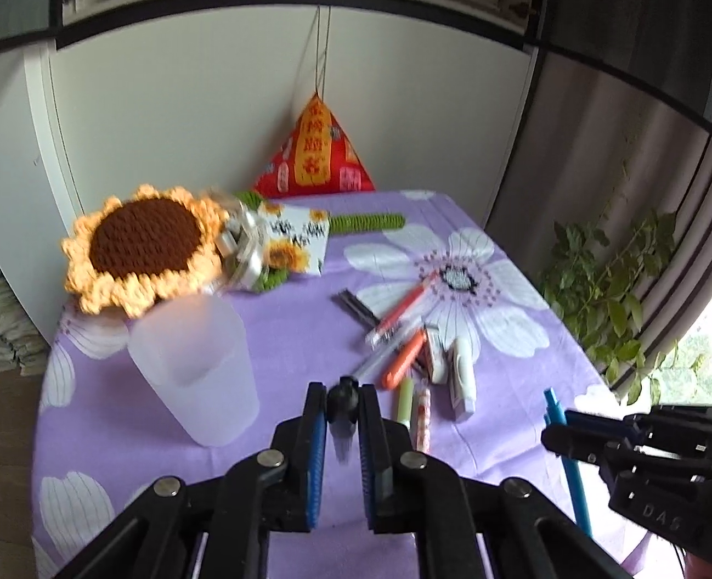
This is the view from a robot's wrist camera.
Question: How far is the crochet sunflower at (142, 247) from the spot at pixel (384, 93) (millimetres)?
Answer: around 558 mm

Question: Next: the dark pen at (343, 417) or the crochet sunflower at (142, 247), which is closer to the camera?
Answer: the dark pen

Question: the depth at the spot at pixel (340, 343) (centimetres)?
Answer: around 30.9 cm

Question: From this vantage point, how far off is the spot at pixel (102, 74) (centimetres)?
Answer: around 36.9 cm

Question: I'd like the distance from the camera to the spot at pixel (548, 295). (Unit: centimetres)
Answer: around 54.7 cm

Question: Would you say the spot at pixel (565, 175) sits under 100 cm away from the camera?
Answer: yes

